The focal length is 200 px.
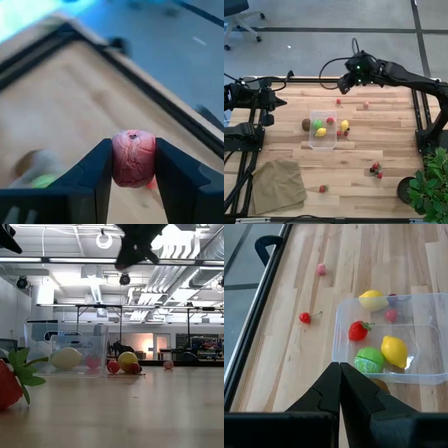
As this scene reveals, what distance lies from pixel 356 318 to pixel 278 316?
0.635 ft

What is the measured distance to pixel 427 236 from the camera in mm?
529

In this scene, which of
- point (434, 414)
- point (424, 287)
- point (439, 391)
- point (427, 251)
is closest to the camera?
point (434, 414)

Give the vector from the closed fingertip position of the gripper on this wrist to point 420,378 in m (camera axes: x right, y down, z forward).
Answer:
(0.131, 0.047, 0.219)

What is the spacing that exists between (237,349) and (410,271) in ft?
1.44

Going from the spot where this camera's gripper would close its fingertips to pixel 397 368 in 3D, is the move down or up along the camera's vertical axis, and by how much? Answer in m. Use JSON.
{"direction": "down", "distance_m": 0.038}

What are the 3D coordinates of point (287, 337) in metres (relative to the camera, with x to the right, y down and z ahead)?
(-0.110, 0.004, 0.451)

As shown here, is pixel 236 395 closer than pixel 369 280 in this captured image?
Yes

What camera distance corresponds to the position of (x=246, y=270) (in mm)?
1985

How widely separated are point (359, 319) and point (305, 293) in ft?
0.54

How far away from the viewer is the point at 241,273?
1.97 metres

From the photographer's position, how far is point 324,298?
0.49m

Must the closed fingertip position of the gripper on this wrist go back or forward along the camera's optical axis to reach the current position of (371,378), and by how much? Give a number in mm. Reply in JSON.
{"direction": "forward", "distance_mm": 244}

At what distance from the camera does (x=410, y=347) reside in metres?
0.39

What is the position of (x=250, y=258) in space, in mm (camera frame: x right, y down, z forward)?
(-905, -818, 2074)

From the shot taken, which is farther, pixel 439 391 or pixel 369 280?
pixel 369 280

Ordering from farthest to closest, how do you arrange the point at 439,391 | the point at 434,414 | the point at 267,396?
the point at 267,396 > the point at 439,391 > the point at 434,414

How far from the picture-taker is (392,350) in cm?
36.0

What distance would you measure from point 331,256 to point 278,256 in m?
0.16

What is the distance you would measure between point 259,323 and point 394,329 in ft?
1.04

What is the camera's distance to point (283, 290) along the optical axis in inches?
20.89

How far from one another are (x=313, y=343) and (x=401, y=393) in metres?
0.20

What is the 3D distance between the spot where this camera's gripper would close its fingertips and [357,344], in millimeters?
303

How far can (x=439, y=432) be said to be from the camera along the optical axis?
3.6 cm

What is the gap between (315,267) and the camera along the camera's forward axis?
1.813 feet

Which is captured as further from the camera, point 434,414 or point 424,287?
point 424,287

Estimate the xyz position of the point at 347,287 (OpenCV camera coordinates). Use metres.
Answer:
(0.027, -0.119, 0.495)
